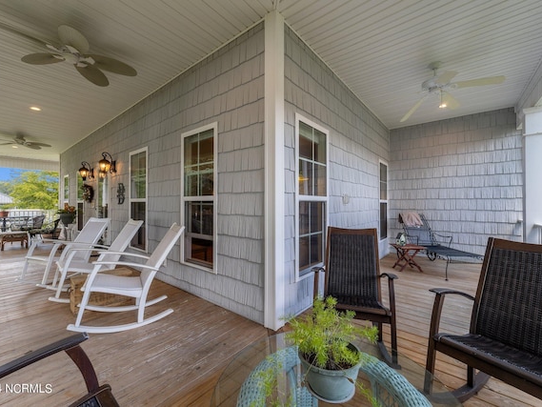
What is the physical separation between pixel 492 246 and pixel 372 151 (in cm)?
379

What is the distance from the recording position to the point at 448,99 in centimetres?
364

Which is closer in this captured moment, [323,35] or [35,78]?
[323,35]

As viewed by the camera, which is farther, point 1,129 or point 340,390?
point 1,129

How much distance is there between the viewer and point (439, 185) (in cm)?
561

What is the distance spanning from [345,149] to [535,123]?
10.3 feet

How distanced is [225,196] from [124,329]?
172cm

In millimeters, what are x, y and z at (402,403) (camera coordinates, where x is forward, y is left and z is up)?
(1042, -589, -898)

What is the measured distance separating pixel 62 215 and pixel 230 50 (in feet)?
23.8

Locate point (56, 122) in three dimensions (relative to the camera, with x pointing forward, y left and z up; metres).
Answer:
(5.89, 5.44, 2.06)

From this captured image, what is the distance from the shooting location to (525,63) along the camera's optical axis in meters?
3.37

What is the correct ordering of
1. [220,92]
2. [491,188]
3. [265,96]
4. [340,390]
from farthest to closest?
1. [491,188]
2. [220,92]
3. [265,96]
4. [340,390]

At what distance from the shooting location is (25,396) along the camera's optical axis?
1.57 m

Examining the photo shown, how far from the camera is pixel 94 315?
2.67 m

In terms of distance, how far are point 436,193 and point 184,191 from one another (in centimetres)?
576

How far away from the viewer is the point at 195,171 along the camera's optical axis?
135 inches

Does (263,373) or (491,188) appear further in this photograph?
(491,188)

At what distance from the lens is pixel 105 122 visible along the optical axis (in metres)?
5.89

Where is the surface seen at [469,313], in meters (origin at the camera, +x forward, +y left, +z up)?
(2.80, -2.39, -1.32)

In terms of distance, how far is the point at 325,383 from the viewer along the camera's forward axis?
1009 mm

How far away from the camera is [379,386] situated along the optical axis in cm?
114

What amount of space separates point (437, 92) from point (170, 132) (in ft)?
14.8

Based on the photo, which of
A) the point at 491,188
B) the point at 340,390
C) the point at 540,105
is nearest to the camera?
the point at 340,390
